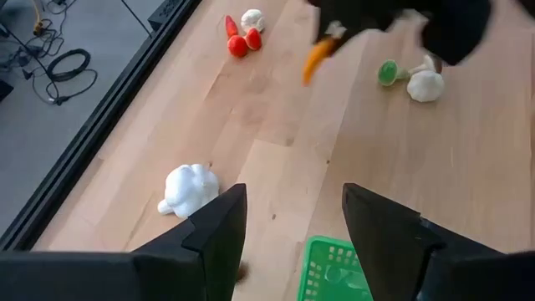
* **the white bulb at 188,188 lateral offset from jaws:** 0.090 m left
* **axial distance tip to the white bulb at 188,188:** 0.139 m
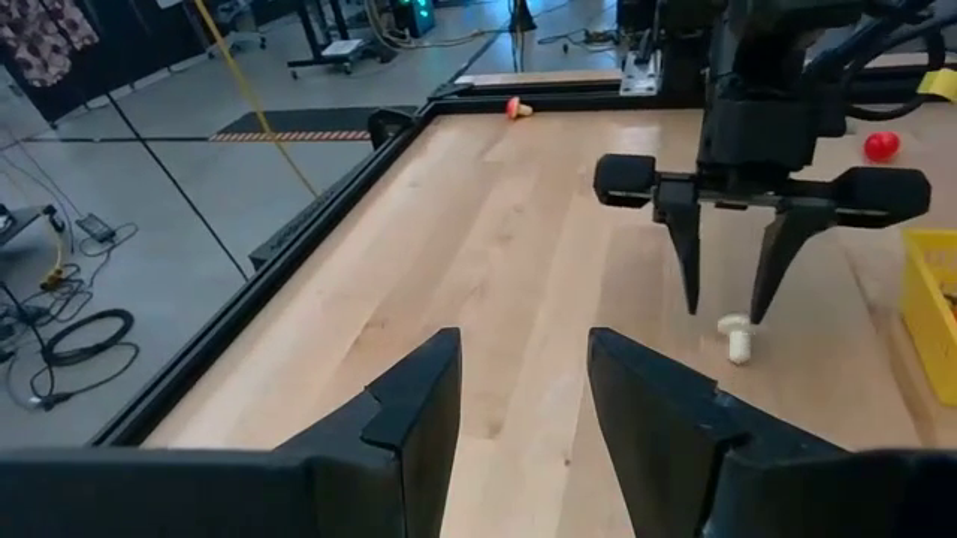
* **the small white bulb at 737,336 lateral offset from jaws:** 0.168 m right
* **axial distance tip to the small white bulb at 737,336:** 0.207 m
